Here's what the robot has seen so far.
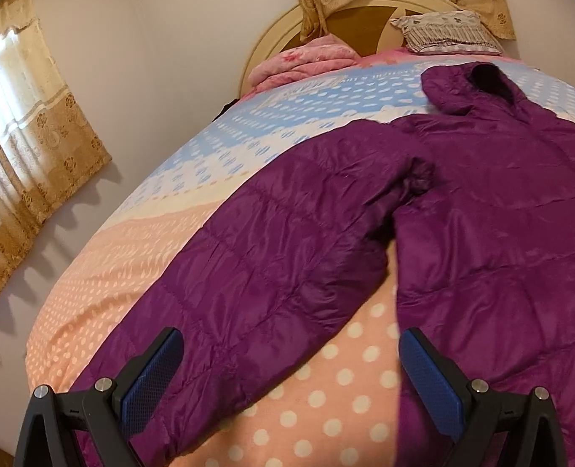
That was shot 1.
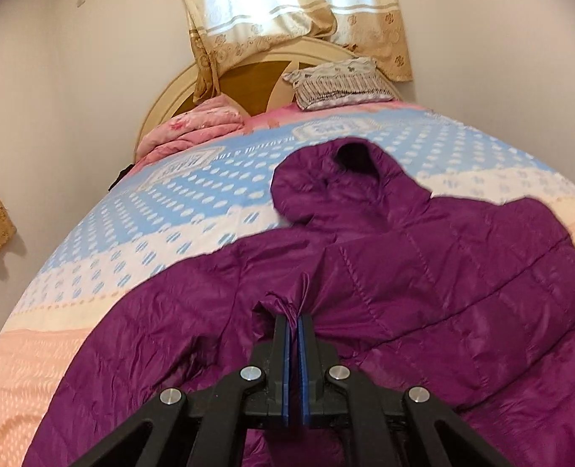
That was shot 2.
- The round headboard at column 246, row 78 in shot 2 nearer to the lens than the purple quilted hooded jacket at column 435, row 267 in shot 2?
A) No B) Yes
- A)
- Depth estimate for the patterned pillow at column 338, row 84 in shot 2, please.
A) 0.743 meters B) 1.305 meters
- B)
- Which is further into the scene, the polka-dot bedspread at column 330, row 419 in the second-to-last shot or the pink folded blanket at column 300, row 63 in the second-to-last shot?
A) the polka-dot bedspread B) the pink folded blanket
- B)
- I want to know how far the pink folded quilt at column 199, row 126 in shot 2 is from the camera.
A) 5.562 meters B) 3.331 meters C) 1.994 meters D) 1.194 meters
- D)
